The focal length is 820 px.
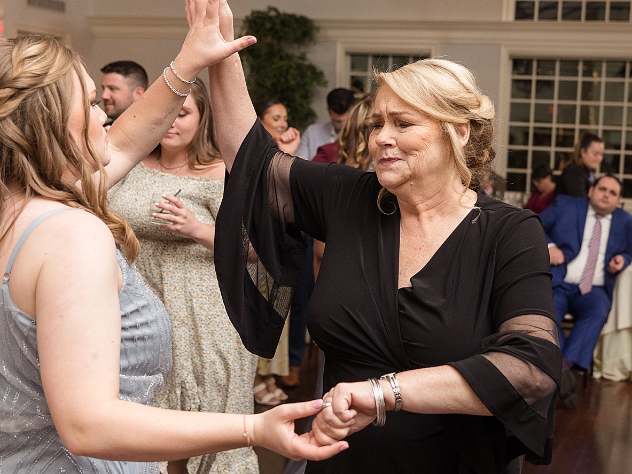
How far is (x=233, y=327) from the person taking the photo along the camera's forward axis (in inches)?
108

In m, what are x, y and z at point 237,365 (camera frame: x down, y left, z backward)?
(0.43, 0.26, -2.73)

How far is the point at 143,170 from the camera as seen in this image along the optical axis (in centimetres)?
281

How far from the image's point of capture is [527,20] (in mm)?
10159

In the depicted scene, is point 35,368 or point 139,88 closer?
point 35,368

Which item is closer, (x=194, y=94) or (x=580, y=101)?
(x=194, y=94)

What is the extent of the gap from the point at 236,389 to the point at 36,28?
331 inches

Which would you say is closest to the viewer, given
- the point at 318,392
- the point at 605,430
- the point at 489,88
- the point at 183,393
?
the point at 183,393

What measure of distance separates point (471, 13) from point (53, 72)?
31.5 ft

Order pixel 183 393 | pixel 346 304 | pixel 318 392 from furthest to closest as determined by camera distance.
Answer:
1. pixel 318 392
2. pixel 183 393
3. pixel 346 304

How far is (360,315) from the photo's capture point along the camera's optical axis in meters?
1.67

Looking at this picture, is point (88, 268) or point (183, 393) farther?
point (183, 393)

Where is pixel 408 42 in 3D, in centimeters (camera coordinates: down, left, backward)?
(-246, -117, -1043)

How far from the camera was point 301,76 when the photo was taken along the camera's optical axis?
33.1 feet

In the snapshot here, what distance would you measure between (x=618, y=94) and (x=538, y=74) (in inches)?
38.8

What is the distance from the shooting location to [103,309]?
1147 mm

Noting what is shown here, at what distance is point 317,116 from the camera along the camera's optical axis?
10.6 meters

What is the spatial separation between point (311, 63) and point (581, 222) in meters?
5.61

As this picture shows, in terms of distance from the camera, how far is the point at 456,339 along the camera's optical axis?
1.59 m

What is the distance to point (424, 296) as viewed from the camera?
1.63 meters

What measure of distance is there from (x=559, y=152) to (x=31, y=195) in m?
10.00

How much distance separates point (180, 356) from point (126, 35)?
30.3ft

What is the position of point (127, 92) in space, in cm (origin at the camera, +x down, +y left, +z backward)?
(-63, 82, -351)
